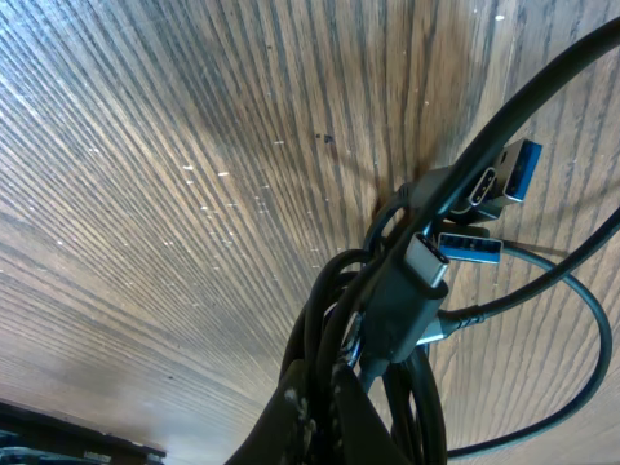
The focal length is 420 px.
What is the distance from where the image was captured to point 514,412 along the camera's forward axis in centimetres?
40.1

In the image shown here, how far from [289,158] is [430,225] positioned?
5.1 centimetres

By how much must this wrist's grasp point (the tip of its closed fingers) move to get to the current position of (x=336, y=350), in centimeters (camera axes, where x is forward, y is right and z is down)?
(0.0, 0.3, -0.7)

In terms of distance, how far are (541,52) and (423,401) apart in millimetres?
92

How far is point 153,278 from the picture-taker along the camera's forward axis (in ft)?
0.620

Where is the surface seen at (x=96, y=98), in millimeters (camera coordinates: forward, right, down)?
(112, -56, -35)

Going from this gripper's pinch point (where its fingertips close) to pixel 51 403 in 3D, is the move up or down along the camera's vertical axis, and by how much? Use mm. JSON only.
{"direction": "down", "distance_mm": 109}

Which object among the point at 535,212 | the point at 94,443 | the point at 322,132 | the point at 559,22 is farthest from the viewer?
the point at 94,443

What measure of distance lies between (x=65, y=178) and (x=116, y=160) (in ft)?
0.068

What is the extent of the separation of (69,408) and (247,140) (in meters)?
0.362

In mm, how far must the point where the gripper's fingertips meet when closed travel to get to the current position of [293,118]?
70

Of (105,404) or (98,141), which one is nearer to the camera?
(98,141)

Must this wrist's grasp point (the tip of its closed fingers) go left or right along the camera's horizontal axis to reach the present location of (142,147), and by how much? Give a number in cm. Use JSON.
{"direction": "left", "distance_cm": 5.2}

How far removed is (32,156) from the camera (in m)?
0.129

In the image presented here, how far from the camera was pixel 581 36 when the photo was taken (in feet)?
0.317

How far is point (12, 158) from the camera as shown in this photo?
129 mm

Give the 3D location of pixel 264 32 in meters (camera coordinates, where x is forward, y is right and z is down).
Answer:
(0.097, -0.011, -0.046)

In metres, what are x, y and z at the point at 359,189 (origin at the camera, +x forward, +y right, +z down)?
(0.141, 0.017, -0.015)

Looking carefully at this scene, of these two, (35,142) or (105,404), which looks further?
(105,404)

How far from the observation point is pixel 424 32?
0.317 ft

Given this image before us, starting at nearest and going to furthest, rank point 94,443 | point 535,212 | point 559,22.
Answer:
point 559,22, point 535,212, point 94,443

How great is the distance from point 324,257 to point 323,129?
0.068m

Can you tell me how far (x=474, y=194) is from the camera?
0.101 meters

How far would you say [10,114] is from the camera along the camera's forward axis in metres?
0.116

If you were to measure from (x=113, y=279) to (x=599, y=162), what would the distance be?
0.195m

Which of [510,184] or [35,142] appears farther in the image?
[35,142]

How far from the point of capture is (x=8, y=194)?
0.142 meters
